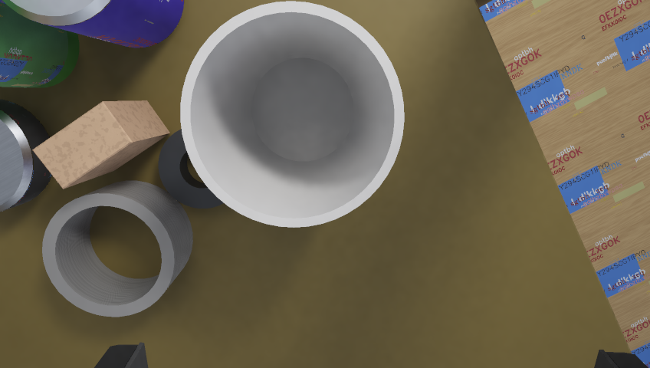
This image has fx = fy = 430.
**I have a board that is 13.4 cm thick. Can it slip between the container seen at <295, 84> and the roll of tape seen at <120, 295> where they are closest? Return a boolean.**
false

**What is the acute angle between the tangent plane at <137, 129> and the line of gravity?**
approx. 0°

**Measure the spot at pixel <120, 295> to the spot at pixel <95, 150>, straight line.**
approx. 12.6 cm

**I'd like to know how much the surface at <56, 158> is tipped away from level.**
approx. 0°

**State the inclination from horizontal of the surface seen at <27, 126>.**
approx. 90°

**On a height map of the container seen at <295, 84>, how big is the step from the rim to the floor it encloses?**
approx. 14.2 cm

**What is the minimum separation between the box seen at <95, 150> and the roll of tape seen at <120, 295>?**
approx. 0.9 cm

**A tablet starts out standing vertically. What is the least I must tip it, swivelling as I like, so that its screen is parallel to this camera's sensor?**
approx. 79°

